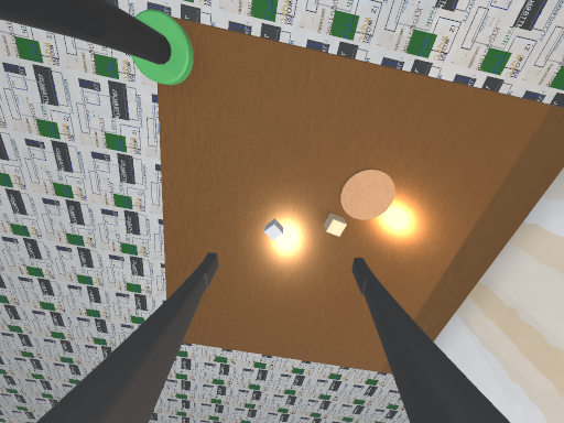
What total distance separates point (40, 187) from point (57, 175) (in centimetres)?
15.7

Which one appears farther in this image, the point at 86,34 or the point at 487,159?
the point at 487,159

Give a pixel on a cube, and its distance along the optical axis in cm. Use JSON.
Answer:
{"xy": [335, 225], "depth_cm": 41.6}

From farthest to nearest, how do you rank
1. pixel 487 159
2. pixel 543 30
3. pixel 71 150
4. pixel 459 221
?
pixel 71 150 > pixel 543 30 > pixel 459 221 > pixel 487 159

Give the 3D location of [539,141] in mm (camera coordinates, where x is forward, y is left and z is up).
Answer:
(371, -446, 121)

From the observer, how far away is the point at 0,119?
110.0 centimetres

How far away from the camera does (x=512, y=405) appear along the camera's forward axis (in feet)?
1.343

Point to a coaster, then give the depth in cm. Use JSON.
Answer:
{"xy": [367, 194], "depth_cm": 41.5}

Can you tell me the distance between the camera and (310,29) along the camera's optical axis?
2.996ft

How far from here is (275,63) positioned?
1.100 feet

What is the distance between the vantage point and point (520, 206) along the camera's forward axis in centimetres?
42.1

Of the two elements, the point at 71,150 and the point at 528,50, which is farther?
the point at 71,150

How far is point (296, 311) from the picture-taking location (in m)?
0.555

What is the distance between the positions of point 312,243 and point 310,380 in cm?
210.6

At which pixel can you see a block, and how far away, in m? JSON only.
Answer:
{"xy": [273, 229], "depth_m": 0.427}

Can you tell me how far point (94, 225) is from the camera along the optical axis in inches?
52.92

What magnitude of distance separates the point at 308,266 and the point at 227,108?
14.30 inches

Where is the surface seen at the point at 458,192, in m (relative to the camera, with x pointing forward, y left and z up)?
(0.412, -0.341, 0.037)

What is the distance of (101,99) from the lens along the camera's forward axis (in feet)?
3.440

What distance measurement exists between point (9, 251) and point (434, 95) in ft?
7.908
